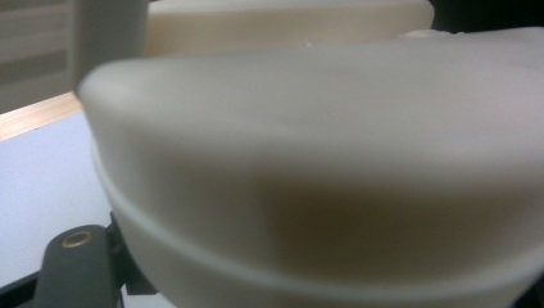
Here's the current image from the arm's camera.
| point 17,250 depth estimate | 5.5 in |
| 3D distance between point 27,170 and point 87,220 | 2.9 in |
| closer to camera (point 5,217 vs point 7,128) | point 5,217 |
| point 76,100 distance to camera | 12.4 in |
| viewer distance to point 27,170 | 7.4 in |
| range point 5,217 to point 76,100 | 7.8 in |
| further back: point 87,220 or point 60,152 | point 60,152 |
